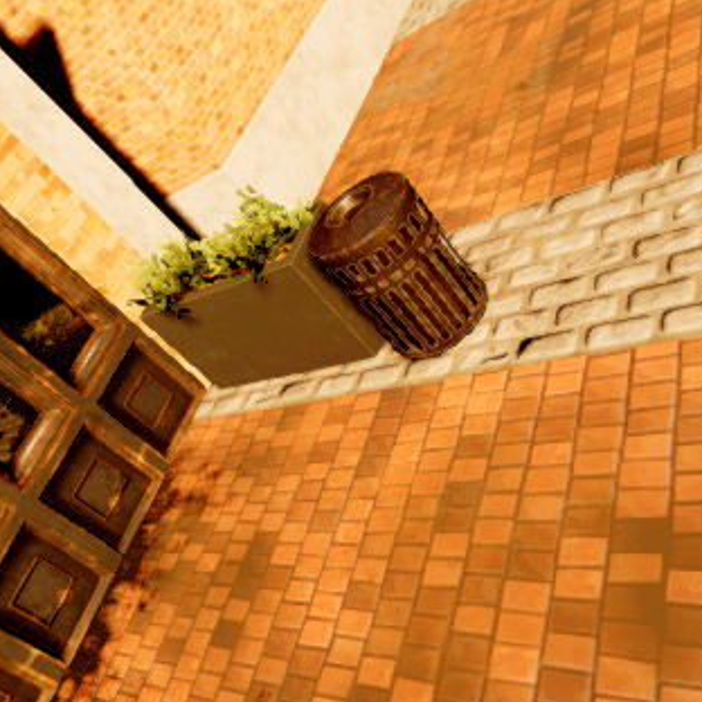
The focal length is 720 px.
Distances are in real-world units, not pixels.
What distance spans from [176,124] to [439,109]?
221 cm

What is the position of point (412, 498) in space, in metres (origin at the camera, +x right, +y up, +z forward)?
(0.28, -0.71, 3.48)

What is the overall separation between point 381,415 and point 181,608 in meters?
1.56

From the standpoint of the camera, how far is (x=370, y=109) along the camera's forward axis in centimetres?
719

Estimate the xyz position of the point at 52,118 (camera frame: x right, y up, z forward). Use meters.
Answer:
(-1.95, 1.51, 4.51)

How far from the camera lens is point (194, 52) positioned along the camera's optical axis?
588 cm

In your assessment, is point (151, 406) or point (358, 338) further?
point (151, 406)

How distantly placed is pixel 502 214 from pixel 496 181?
458 mm

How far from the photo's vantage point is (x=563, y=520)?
2947 mm

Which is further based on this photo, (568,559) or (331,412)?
(331,412)

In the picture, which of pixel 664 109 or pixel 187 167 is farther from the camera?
pixel 187 167

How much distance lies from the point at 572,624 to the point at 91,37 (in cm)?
500

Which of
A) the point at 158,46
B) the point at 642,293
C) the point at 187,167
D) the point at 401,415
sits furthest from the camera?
the point at 187,167

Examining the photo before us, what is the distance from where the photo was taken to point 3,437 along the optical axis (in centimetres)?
435

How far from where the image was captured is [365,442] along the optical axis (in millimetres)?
3958

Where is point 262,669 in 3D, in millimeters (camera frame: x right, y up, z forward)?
(-429, -1492, 3333)

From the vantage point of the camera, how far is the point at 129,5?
5422 millimetres

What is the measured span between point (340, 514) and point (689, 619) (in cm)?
171

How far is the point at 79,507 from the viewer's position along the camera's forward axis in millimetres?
4566

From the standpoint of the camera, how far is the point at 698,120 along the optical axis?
13.3 feet

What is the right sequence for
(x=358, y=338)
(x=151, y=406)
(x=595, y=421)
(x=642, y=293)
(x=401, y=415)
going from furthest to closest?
(x=151, y=406)
(x=358, y=338)
(x=401, y=415)
(x=642, y=293)
(x=595, y=421)

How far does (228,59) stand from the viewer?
6.17m

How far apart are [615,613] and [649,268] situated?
5.47 ft
